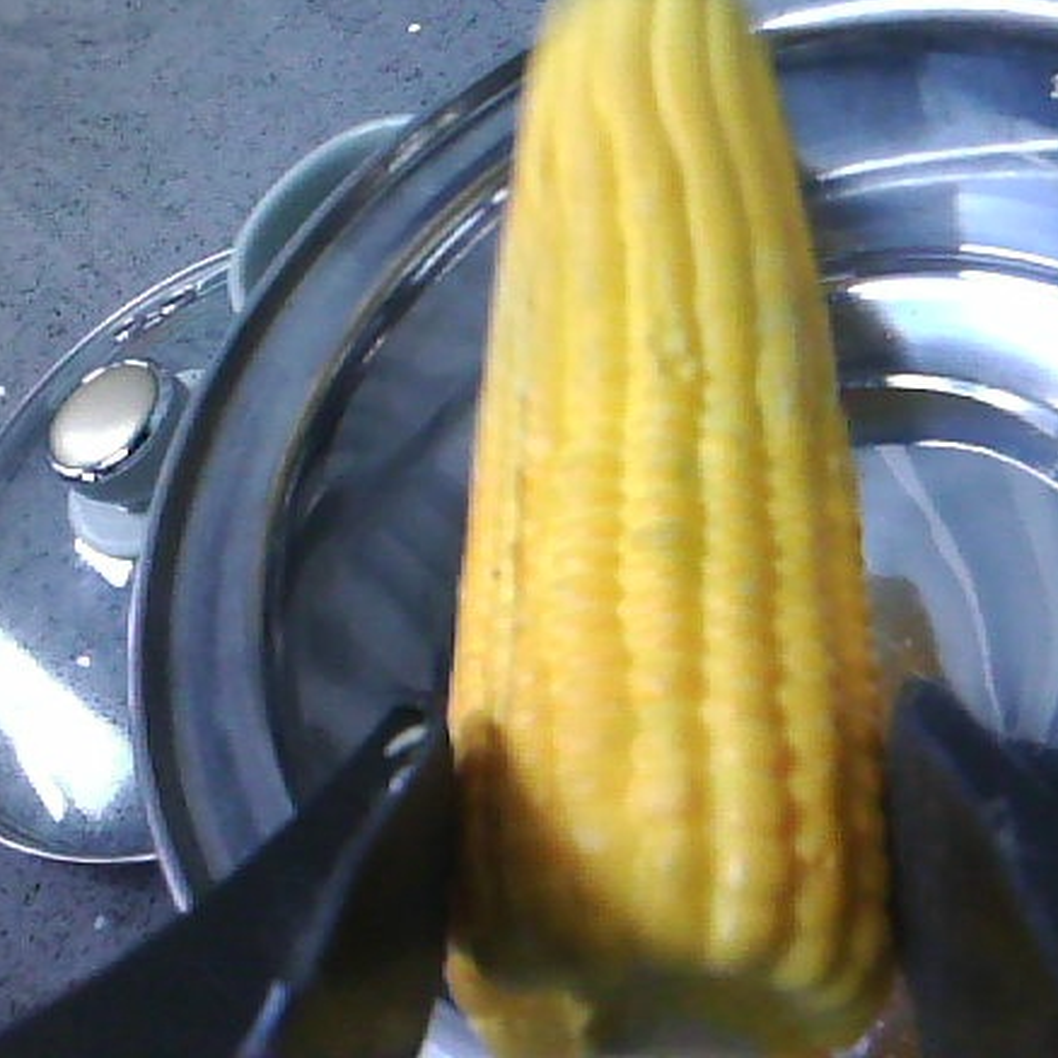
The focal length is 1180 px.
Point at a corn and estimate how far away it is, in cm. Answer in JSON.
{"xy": [665, 706], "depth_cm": 10.1}
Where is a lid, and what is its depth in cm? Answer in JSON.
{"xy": [20, 677], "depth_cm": 37.5}
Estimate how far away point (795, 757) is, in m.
0.101
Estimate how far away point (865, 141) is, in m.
0.256
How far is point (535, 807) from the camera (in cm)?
10.0
